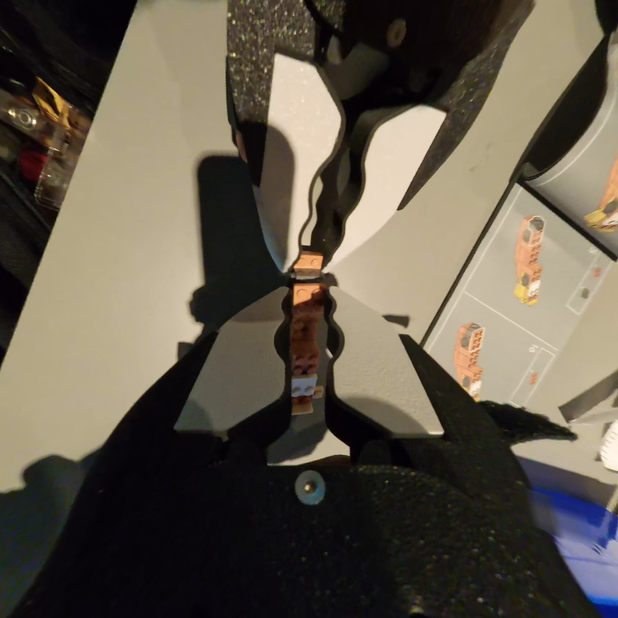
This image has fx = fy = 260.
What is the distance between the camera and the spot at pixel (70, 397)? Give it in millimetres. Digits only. 165
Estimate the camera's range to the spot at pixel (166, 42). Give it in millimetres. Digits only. 144
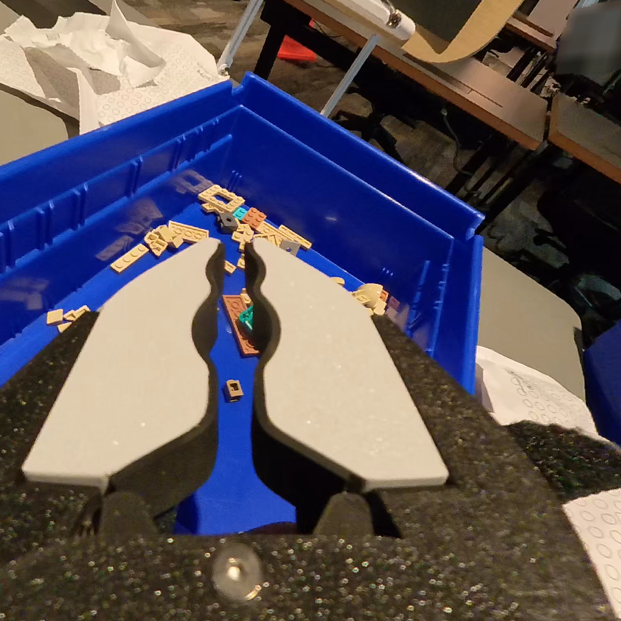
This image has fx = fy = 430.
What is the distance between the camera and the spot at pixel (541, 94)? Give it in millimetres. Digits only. 3157
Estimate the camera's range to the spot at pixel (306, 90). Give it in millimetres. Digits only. 2900
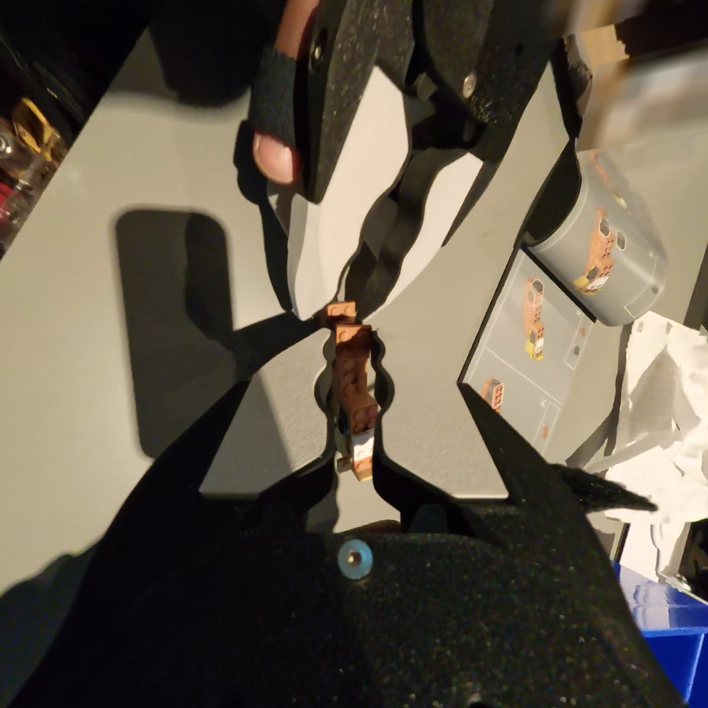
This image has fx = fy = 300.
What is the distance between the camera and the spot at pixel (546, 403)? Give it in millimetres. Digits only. 269
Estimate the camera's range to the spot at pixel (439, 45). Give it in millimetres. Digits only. 87
